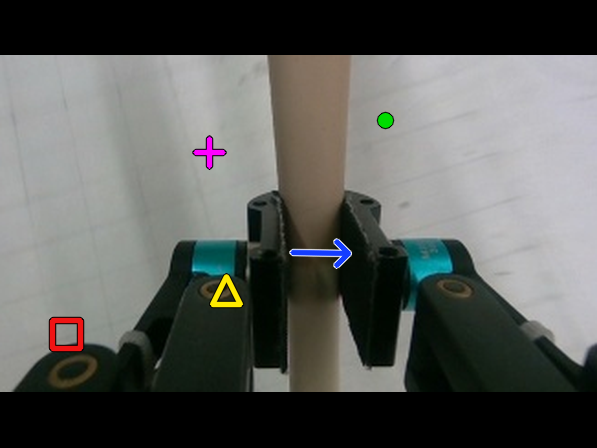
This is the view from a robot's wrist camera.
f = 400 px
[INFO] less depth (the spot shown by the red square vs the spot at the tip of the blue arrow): The spot at the tip of the blue arrow.
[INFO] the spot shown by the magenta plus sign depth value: 16 cm.
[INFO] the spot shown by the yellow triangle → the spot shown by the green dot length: 12 cm.
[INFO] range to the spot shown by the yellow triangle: 7 cm.
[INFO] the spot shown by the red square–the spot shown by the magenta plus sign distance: 9 cm.
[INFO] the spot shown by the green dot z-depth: 17 cm.
